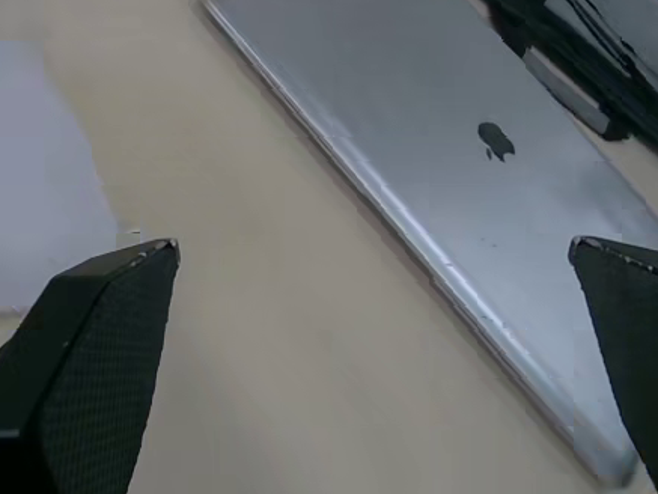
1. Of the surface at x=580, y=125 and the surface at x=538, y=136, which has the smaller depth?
the surface at x=538, y=136
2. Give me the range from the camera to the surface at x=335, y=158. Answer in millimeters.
287 mm
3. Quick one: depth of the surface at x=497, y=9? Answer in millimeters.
457 mm
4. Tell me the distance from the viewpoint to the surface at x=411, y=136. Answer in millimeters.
317 mm
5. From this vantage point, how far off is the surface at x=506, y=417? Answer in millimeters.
253 mm
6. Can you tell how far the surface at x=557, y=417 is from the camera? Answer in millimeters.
264 mm
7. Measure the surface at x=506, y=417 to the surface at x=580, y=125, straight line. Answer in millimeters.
265 mm
